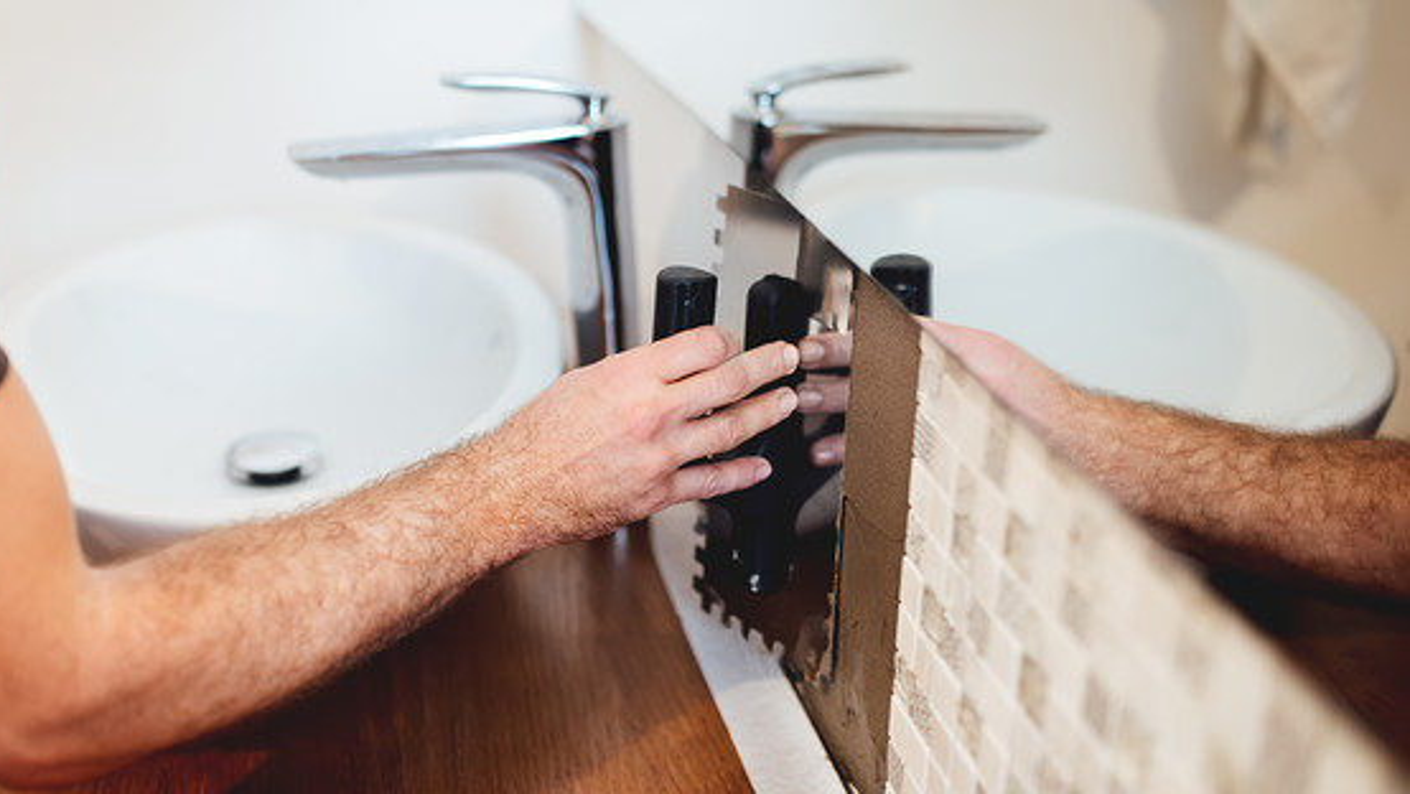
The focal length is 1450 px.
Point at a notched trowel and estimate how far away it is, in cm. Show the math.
Location: (797, 497)
Edges: (757, 192), (797, 675)
Span in the image = sqrt((797 - 757)**2 + (675 - 192)**2) = 485 px
Physical span ~ 25.0 cm
Depth = focal length * physical span / span in the image = 1450 * 25.0 / 485 = 74.7 cm
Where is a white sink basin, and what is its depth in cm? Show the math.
Location: (268, 362)
Edges: (39, 403), (553, 316)
Span in the image = sqrt((553 - 39)**2 + (403 - 316)**2) = 521 px
Physical span ~ 41.1 cm
Depth = focal length * physical span / span in the image = 1450 * 41.1 / 521 = 114.4 cm
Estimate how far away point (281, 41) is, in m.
1.181
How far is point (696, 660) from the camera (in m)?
0.874
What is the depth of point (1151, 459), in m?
0.574
